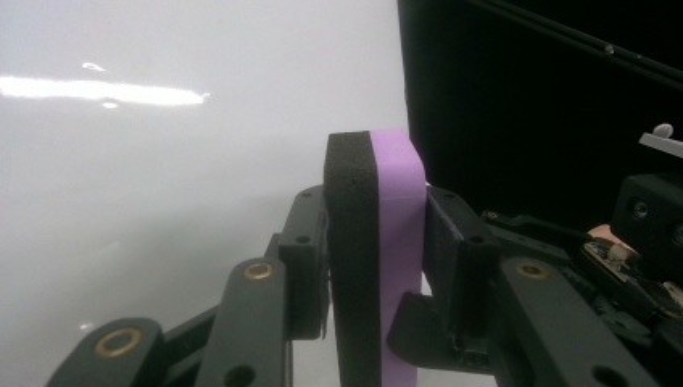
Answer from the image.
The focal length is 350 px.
farther from viewpoint the spot at pixel column 45, row 24 vs the spot at pixel column 292, row 62: The spot at pixel column 292, row 62.
farther from viewpoint the spot at pixel column 434, row 124 vs the spot at pixel column 113, row 286: The spot at pixel column 434, row 124.
farther from viewpoint the spot at pixel column 579, row 249 vs the spot at pixel column 535, row 270: The spot at pixel column 579, row 249.
range to the spot at pixel column 139, row 162: 157 mm.
d(the spot at pixel column 139, row 162, the spot at pixel column 292, row 62): 118 mm.
point-to-point distance the spot at pixel column 113, row 286–the spot at pixel column 45, row 24: 107 mm.
